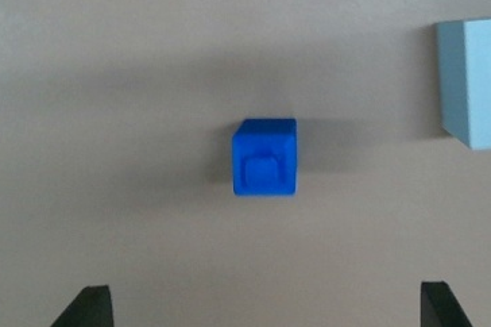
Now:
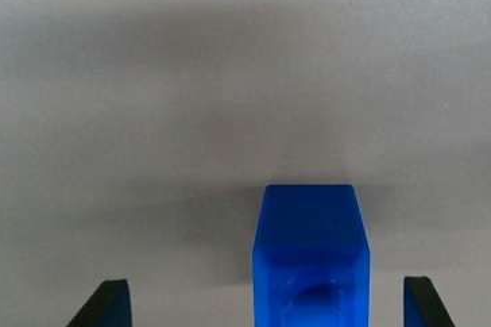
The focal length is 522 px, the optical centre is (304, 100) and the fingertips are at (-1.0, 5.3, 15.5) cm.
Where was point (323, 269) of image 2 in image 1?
[268, 144]
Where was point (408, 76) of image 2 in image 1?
[326, 52]
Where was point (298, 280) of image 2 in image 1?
[255, 152]
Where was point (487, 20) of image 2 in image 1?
[371, 19]
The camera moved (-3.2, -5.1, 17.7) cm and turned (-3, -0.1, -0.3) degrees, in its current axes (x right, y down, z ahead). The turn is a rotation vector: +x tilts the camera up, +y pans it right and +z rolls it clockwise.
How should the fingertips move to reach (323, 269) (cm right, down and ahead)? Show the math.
Same point in image 1: (268, 144)
Lens distortion: small
With the camera's turn undone = (268, 144) rotated by (3, 0.1, 0.3) degrees = (269, 116)
Disparity in y = 116 - 269 = -153 px
Pixels from centre = 116 - 100 = 16 px
Depth = (focal length * move down - pixels from centre * move ahead) / disparity = (522 * (-5.1) - 16 * 17.7) / (-153) = (-2662.2 - 283.2) / (-153) = -2945.4 / (-153) = 19.3 cm
Right of the camera = (x - centre x) * depth / focal length = (323 - 304) * 19.3 / 522 = 0.7 cm
Down from the camera = (y - centre y) * depth / focal length = (269 - 100) * 19.3 / 522 = 6.2 cm
Offset = (right, down, depth) - fingertips = (0.7, 6.2, 19.3) - (-1.0, 5.3, 15.5) = (1.7, 0.9, 3.8) cm
Between the fingers? no
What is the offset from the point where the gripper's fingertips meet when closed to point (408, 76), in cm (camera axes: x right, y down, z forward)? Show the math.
Same point in image 1: (326, 52)
Lens distortion: small
With the camera's turn undone = (326, 52) rotated by (3, 0.1, 0.3) degrees = (327, 24)
Disparity in x = 327 - 408 = -81 px
Pixels from centre = 327 - 304 = 23 px
Depth = (focal length * move right - pixels from centre * move ahead) / disparity = (522 * (-3.2) - 23 * 17.7) / (-81) = (-1670.4 - 407.1) / (-81) = -2077.5 / (-81) = 25.6 cm
Right of the camera = (x - centre x) * depth / focal length = (408 - 304) * 25.6 / 522 = 5.1 cm
Down from the camera = (y - centre y) * depth / focal length = (76 - 100) * 25.6 / 522 = -1.2 cm
Offset = (right, down, depth) - fingertips = (5.1, -1.2, 25.6) - (-1.0, 5.3, 15.5) = (6.1, -6.5, 10.1) cm
Between the fingers? no
